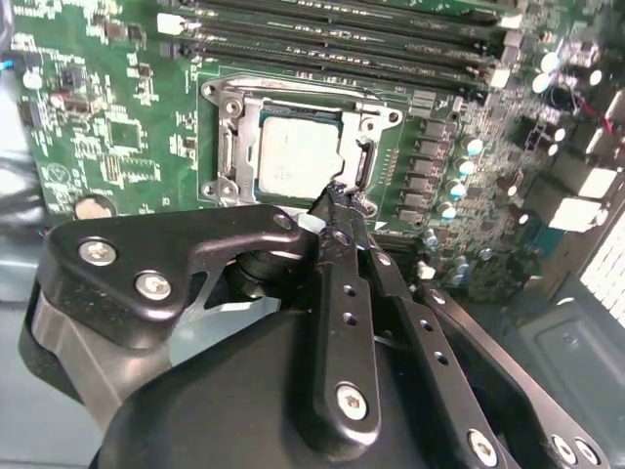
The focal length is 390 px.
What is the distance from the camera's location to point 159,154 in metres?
0.21

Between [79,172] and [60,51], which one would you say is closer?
[60,51]

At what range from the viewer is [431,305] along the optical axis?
0.11 metres

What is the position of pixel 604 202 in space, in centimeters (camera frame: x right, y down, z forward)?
(15.2, -1.5, 19.8)

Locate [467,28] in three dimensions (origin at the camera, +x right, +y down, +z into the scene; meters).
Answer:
(0.072, -0.094, 0.177)

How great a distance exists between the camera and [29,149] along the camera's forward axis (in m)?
0.22

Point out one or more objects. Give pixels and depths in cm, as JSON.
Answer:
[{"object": "green board", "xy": [118, 126], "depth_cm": 20.3}, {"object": "cpu cover", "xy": [377, 122], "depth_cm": 19.7}]

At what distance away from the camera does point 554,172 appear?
0.701ft

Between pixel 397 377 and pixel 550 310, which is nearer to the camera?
pixel 397 377

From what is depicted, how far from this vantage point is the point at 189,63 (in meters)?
0.19

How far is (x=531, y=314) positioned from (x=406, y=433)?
0.664ft

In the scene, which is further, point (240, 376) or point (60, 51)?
point (60, 51)

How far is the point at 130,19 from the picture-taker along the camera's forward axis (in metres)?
0.18

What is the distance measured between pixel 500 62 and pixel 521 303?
15.2 centimetres

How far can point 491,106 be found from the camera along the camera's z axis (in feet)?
0.65

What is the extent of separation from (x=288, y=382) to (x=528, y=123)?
194mm

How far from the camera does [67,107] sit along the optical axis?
185 millimetres

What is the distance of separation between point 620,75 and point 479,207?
90 millimetres
